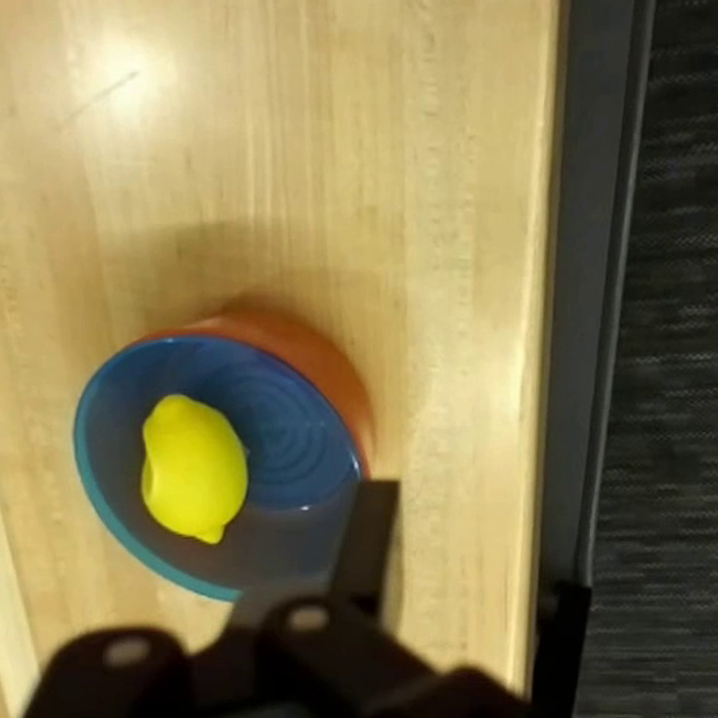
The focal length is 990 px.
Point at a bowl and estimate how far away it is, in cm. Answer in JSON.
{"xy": [289, 435], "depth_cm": 39.0}
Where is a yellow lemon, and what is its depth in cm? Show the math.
Position in the image: (195, 468)
Endpoints: (192, 538), (196, 401)
Size in the image = √((196 − 192)² + (538 − 401)²) = 137 px
Real size ≈ 5.4 cm
Depth = focal length × real size / size in the image = 990 × 5.4 / 137 = 39.0 cm
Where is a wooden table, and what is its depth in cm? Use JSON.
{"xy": [464, 219], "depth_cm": 36.8}
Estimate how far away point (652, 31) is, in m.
1.29
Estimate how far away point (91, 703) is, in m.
0.10
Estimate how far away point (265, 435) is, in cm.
39.0
